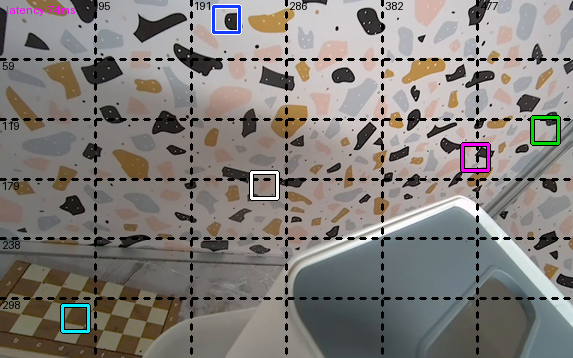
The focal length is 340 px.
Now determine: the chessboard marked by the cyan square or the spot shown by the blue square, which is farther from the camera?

chessboard marked by the cyan square

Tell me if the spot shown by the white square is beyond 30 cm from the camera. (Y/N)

Y

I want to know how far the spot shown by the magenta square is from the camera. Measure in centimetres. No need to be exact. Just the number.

72

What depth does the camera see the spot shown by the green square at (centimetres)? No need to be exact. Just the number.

70

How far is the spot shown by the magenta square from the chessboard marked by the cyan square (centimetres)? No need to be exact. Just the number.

79

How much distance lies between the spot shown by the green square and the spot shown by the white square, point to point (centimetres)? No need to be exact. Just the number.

63

